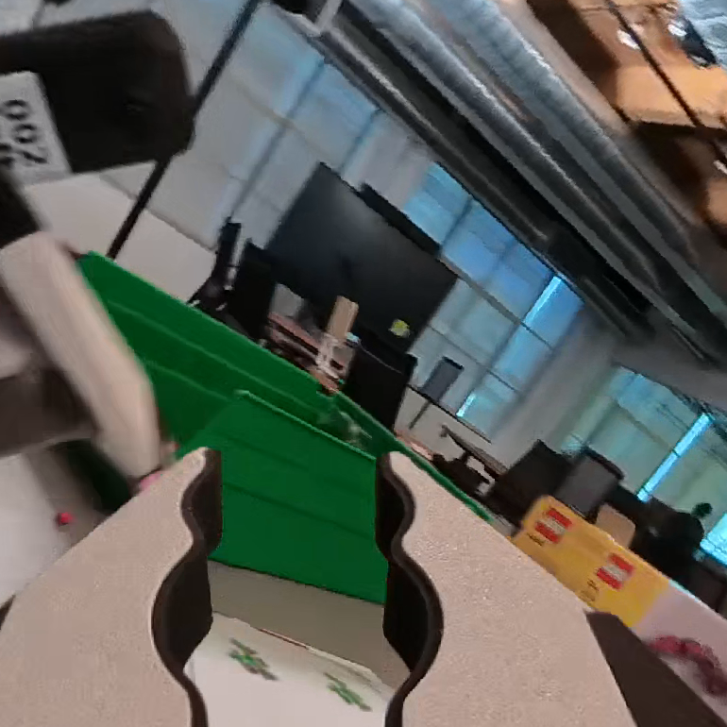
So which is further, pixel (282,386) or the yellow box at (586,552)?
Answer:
pixel (282,386)
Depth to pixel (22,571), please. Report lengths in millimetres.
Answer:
295mm
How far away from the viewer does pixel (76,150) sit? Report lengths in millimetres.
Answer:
284mm
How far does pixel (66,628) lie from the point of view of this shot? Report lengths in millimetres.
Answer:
84mm
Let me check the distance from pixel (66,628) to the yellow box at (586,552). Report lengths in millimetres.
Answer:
517mm
